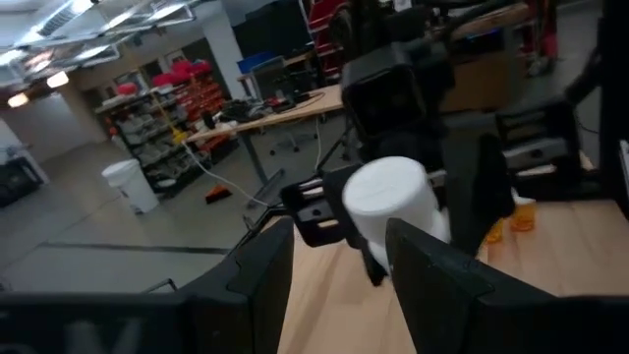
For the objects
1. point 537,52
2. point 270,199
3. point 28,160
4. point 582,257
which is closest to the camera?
point 582,257

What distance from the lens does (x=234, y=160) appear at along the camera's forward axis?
4388 millimetres

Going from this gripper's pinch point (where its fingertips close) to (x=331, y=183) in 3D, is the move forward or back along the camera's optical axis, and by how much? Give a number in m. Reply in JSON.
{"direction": "forward", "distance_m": 0.099}

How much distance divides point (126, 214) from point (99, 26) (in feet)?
10.727

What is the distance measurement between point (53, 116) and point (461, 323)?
21.914 ft

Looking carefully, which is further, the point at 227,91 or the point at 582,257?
the point at 227,91

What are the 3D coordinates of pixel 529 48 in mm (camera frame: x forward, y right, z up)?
(3307, 2238, 1379)

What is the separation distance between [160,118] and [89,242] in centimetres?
160.0

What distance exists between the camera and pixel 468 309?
0.201 feet

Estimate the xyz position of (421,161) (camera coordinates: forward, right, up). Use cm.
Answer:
(20.8, 6.8, 1.2)

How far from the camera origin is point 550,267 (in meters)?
0.464

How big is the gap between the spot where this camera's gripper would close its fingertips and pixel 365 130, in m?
0.124

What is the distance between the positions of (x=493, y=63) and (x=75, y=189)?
611.9 centimetres

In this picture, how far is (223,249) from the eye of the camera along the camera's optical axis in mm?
2457

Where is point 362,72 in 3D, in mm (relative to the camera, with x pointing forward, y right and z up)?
(202, 29, 68)

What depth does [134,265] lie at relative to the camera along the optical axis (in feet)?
8.812

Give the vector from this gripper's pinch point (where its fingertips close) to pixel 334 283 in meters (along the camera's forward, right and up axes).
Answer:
(0.472, 0.023, -0.171)

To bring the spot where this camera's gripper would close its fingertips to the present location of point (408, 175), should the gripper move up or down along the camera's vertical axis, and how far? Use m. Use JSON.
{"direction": "up", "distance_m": 0.021}

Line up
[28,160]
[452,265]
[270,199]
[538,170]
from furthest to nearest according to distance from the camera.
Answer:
[28,160] > [270,199] > [538,170] > [452,265]

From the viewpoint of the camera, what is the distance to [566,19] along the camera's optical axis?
3677mm

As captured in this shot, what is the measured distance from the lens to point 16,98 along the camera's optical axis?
4.959 m

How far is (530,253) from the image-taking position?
500 mm

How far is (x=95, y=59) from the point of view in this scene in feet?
16.855

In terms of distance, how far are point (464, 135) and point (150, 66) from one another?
5914mm

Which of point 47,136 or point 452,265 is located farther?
point 47,136

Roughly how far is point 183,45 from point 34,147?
2903 mm

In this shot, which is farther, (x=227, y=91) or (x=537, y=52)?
(x=227, y=91)
